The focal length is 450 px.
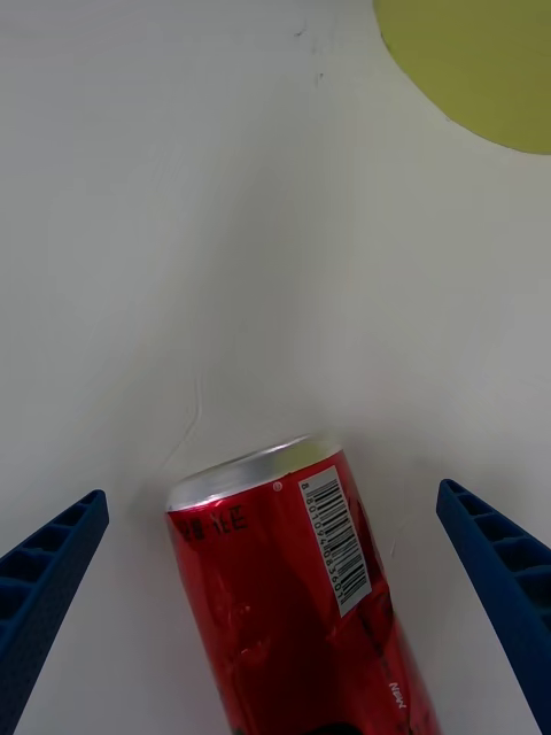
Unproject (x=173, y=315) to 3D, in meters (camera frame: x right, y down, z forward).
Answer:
(-0.034, -0.020, 0.160)

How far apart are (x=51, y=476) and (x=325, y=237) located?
128 millimetres

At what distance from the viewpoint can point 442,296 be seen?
0.17 m

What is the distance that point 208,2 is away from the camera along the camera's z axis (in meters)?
0.18

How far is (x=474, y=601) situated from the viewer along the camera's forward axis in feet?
0.50

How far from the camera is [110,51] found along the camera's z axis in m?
0.17

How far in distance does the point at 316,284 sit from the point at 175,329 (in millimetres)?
54

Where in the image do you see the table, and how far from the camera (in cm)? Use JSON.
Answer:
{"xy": [172, 231], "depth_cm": 16.5}

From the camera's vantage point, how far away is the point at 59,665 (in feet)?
0.45

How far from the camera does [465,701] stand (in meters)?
0.15

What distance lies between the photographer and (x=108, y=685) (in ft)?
0.45

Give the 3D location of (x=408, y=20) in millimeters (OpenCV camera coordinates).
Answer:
(54, -138, 175)

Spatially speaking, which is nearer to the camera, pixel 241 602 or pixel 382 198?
pixel 241 602

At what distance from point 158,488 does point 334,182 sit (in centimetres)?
13.0

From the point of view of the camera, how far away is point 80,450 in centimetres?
14.9

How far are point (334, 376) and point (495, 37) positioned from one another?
0.13m

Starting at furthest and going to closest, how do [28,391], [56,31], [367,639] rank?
1. [56,31]
2. [28,391]
3. [367,639]

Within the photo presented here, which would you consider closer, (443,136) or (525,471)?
(525,471)
